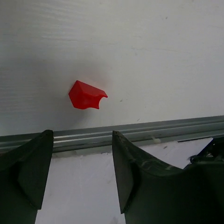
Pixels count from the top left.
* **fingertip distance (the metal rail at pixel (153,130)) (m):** 0.14
